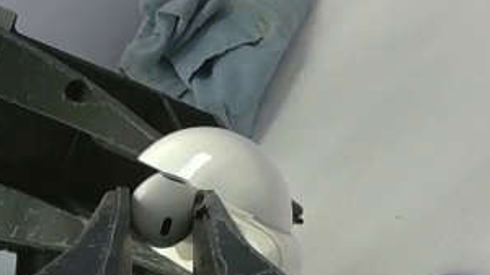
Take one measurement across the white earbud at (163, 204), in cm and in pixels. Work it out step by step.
Physical size ≈ 1.5 cm
Edges: (163, 174), (163, 246)
Apparent size = 246 − 174 = 72 px
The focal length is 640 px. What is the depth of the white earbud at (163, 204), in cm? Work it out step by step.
Depth = focal length × physical size / apparent size = 640 × 1.5 / 72 = 13.3 cm
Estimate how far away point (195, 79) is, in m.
0.617
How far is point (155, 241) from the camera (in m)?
0.135
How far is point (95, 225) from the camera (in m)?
0.118
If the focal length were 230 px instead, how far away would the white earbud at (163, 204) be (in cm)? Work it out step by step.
Depth = focal length × physical size / apparent size = 230 × 1.5 / 72 = 4.8 cm
